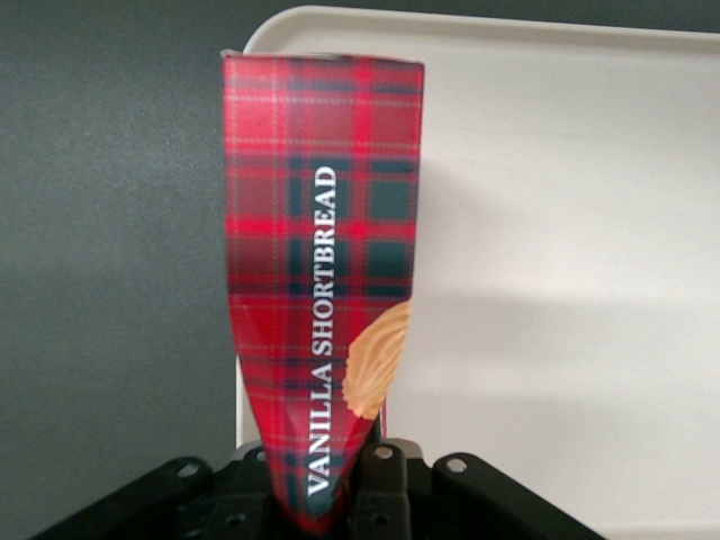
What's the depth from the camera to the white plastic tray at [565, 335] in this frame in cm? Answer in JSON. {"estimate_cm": 23.2}
